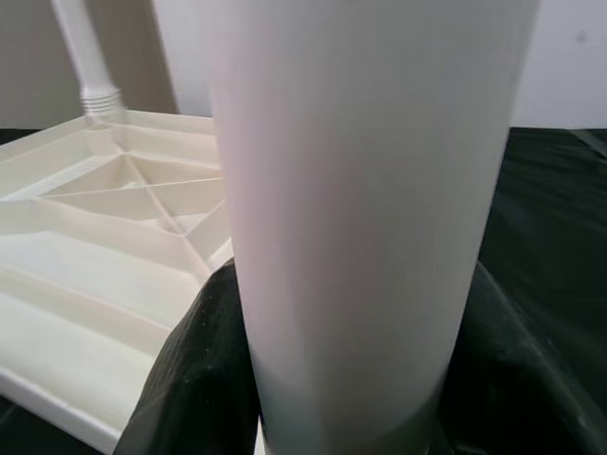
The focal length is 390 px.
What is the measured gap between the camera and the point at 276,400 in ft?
0.198

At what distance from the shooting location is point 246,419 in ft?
0.195

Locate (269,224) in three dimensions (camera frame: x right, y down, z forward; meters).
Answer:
(-0.004, 0.000, 0.052)

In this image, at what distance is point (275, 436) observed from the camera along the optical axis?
65 millimetres

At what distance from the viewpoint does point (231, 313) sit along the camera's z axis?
0.063 metres

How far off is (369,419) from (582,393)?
0.030 metres

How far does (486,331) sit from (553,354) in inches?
0.39

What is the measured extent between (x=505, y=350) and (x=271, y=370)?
0.034 meters

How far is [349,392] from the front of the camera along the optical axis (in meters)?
0.055

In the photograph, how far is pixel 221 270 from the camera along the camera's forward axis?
7.5 cm

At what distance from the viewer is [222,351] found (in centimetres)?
5.7

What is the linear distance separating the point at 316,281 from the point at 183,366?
0.077ft

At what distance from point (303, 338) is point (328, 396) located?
1.0 cm

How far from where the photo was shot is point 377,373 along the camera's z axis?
0.176 ft

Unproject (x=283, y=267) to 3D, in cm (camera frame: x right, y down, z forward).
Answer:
(-0.3, 0.6, 5.2)

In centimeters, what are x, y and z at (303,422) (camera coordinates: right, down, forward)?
(0.0, 3.1, 5.9)

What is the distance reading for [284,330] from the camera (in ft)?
0.177
